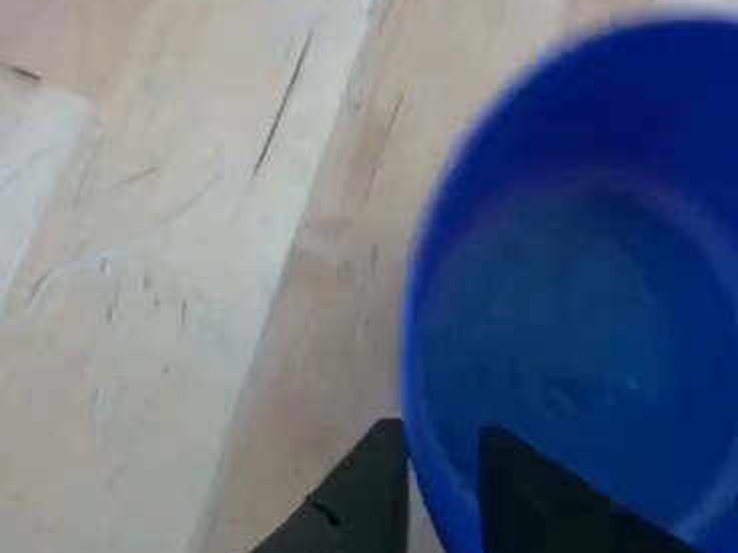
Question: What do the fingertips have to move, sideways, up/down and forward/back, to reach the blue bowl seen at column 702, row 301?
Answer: Right: 68 mm, then up: 9 mm, then forward: 59 mm.

